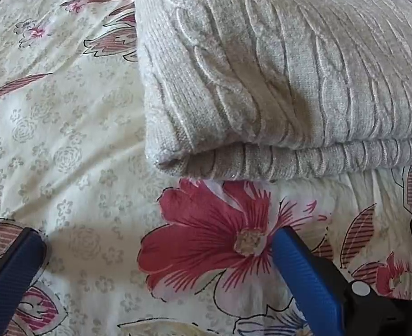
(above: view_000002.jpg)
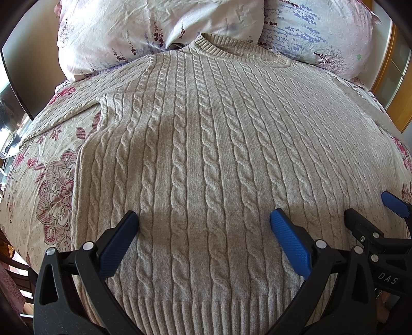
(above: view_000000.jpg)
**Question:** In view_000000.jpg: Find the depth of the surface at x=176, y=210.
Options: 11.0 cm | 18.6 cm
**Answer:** 11.0 cm

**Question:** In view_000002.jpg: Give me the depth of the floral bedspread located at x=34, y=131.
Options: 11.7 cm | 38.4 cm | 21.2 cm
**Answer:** 11.7 cm

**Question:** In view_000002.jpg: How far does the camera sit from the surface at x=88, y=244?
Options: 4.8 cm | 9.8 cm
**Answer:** 9.8 cm

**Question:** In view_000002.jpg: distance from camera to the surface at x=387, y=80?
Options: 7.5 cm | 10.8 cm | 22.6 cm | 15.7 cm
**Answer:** 10.8 cm

